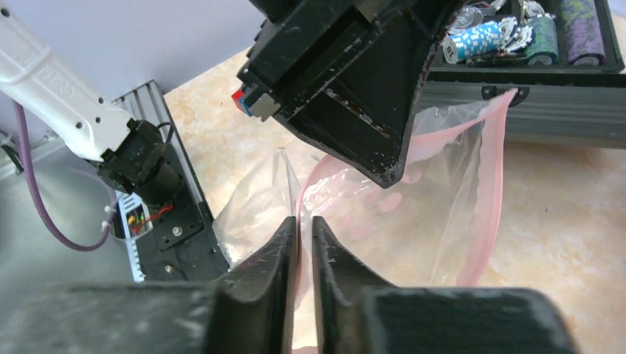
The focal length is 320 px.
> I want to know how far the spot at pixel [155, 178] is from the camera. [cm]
44.5 centimeters
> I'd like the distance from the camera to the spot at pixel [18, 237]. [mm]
531 millimeters
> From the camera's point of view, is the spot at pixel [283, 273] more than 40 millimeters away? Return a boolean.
true
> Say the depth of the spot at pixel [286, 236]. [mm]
115 millimeters
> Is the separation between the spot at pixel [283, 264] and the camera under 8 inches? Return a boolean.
true
